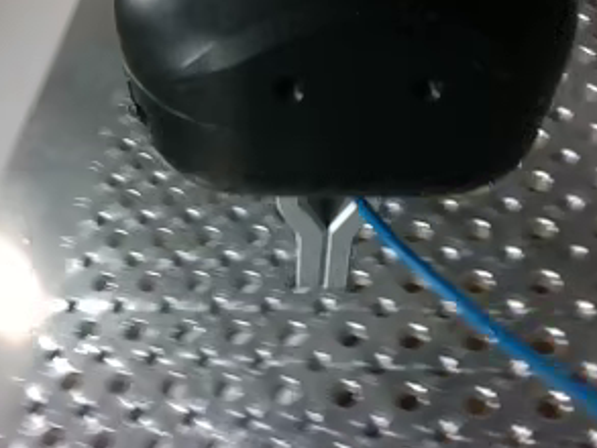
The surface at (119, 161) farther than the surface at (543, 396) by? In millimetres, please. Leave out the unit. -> 92
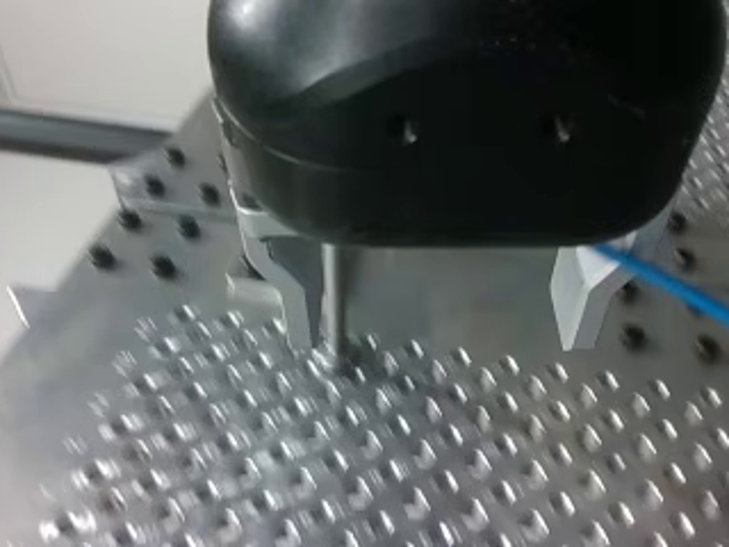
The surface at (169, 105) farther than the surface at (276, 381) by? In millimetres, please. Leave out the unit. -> 1457
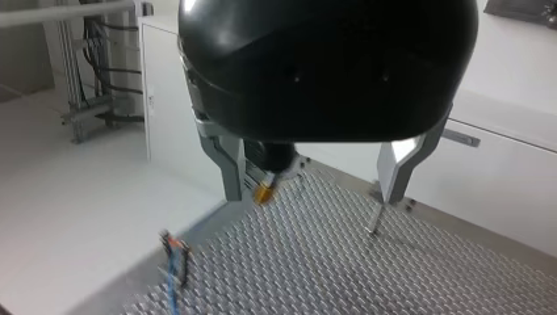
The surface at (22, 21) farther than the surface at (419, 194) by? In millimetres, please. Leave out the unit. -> 373
